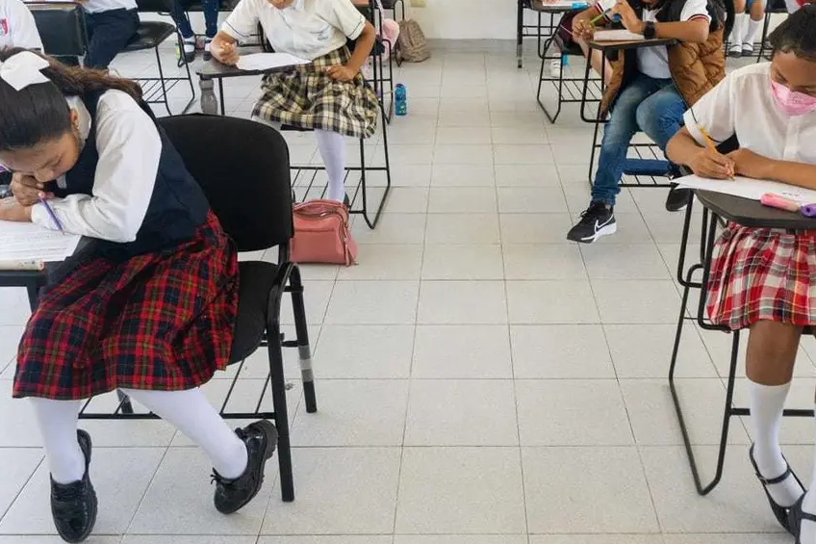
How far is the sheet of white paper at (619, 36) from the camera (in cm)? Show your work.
Edges: (593, 37), (643, 37)
Real span ≈ 19.6 cm
Span in the image = 643 - 593 = 50 px
Focal length ≈ 790 px
Distance = focal length * real span / span in the image = 790 * 19.6 / 50 = 309.7 cm
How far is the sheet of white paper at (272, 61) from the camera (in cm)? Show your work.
Edges: (236, 61), (309, 62)
Real span ≈ 26.9 cm
Span in the image = sqrt((309 - 236)^2 + (62 - 61)^2) = 73 px
Distance = focal length * real span / span in the image = 790 * 26.9 / 73 = 291.1 cm
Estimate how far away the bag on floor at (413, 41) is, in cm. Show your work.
Edges: (413, 19), (413, 63)
Real span ≈ 34.5 cm
Span in the image = 63 - 19 = 44 px
Distance = focal length * real span / span in the image = 790 * 34.5 / 44 = 619.4 cm
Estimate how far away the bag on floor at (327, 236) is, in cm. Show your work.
Edges: (323, 198), (323, 264)
Real span ≈ 24.7 cm
Span in the image = 264 - 198 = 66 px
Distance = focal length * real span / span in the image = 790 * 24.7 / 66 = 295.7 cm
